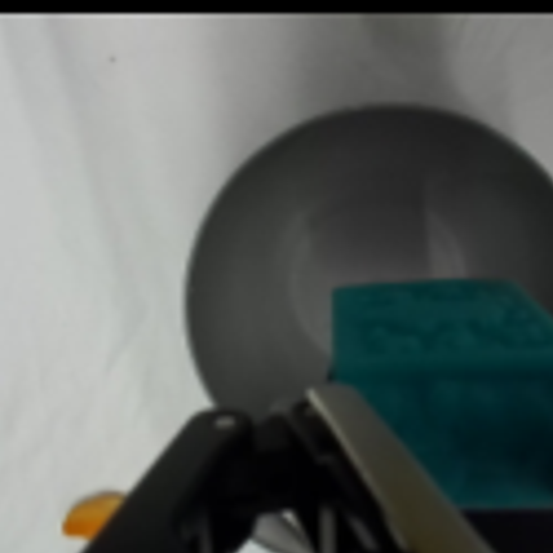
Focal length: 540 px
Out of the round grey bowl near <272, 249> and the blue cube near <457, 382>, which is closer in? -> Pretty sure it's the blue cube.
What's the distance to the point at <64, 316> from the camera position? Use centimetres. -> Maybe 31.3 cm.
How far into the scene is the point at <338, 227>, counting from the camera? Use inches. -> The camera is 11.0 in from the point at <338, 227>.
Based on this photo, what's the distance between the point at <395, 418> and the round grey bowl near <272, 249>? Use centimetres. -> It comes to 17.0 cm.
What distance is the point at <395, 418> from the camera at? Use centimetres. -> I'd estimate 11.7 cm.
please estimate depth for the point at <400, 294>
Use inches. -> Approximately 5.9 in.
